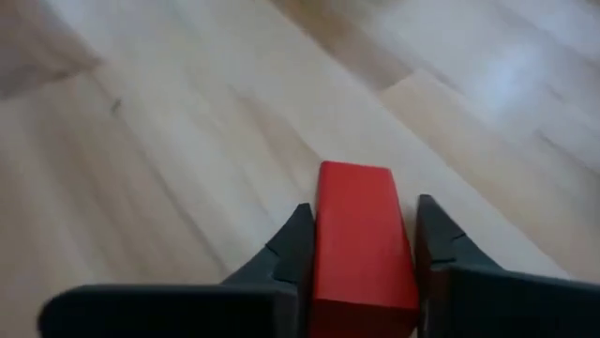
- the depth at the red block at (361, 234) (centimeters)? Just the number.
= 9.0
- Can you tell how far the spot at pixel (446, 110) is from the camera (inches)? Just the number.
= 5.1
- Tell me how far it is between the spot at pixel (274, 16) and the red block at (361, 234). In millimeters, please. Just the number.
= 109
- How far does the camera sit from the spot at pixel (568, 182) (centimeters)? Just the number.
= 12.1
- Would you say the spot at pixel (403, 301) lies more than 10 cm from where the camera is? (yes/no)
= no
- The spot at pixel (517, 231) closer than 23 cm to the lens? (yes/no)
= yes
